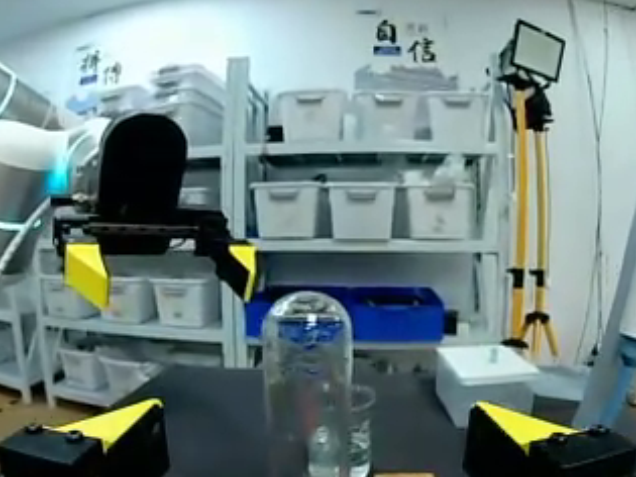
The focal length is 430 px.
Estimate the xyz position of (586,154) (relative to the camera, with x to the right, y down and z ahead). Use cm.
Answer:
(159.6, -51.7, 214.6)

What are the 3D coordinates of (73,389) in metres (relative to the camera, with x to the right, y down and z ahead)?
(-1.373, 0.827, 1.998)

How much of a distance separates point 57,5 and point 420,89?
260.5 cm

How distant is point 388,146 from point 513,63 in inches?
25.03

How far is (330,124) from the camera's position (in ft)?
5.89

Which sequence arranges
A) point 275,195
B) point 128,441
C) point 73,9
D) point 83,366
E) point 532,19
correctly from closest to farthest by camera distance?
point 128,441 < point 275,195 < point 83,366 < point 532,19 < point 73,9

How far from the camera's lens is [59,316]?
1953 millimetres

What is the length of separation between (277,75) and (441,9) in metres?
1.09

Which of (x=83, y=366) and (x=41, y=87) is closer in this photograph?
(x=83, y=366)

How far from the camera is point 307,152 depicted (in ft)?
6.03

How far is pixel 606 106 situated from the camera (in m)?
2.16

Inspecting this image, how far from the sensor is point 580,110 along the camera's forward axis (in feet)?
7.07

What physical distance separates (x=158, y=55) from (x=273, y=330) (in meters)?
2.85

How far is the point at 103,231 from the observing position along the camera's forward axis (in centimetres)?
28.0

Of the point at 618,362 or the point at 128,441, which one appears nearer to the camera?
the point at 128,441

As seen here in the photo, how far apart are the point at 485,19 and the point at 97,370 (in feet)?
9.94

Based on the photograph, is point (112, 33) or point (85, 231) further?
point (112, 33)

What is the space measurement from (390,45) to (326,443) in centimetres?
253.4

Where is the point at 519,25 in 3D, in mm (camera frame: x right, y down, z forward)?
(774, -831, 1366)

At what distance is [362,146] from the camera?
1.76 metres

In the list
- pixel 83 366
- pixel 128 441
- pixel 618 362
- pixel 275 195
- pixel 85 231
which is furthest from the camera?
pixel 83 366

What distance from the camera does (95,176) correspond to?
0.34m

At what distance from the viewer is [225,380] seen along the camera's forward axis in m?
0.62
